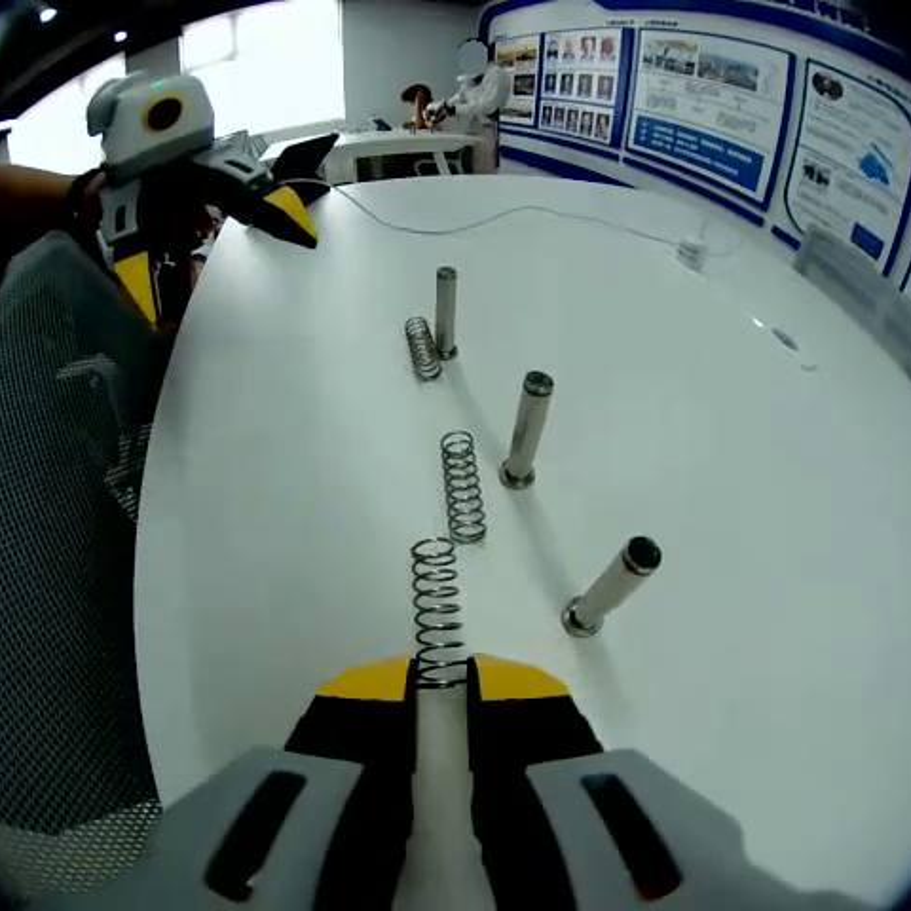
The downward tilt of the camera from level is 50°.
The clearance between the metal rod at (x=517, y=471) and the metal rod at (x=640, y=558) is 2.3 in.
